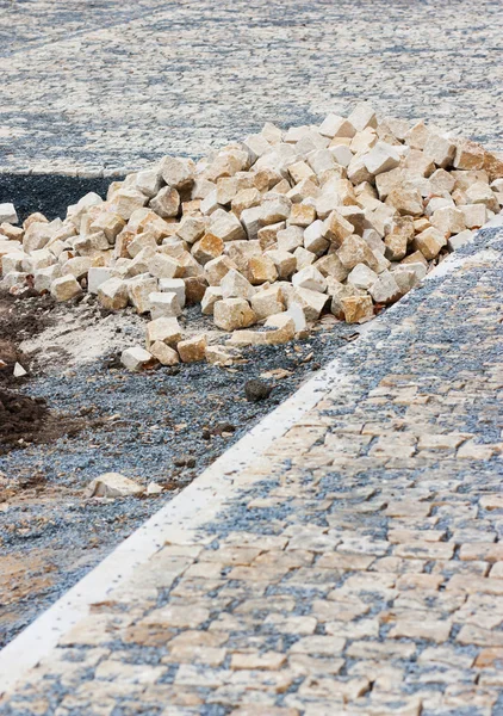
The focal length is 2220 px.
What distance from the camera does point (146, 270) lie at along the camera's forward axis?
18031 mm

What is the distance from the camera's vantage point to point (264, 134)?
71.3 feet

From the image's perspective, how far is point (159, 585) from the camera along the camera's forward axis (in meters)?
8.20

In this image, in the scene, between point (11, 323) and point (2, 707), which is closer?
point (2, 707)

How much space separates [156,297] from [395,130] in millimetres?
5149

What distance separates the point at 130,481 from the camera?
1158cm

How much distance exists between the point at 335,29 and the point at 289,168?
20.2m

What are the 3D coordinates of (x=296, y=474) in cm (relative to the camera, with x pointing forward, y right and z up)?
(1007, 20, -53)

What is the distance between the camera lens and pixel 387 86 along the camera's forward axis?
3156cm

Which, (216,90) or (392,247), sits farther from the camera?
(216,90)

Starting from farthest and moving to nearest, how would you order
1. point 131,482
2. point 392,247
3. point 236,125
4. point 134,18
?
point 134,18 → point 236,125 → point 392,247 → point 131,482

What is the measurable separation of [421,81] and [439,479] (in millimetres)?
22739

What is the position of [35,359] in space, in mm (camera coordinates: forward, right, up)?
(16609, -1621, -13)

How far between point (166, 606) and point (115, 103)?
78.2 ft

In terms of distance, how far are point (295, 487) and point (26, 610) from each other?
1.42m

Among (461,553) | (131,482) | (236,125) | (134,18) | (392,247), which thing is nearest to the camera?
(461,553)

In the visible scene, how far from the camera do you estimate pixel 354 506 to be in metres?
9.33

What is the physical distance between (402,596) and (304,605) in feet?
1.16

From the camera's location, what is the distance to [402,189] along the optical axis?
19.2m

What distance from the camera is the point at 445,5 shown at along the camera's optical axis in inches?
1686

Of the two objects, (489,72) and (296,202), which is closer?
(296,202)

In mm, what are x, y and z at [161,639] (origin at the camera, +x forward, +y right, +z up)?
(7488, -304, -948)

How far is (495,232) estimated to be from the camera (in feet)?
60.1
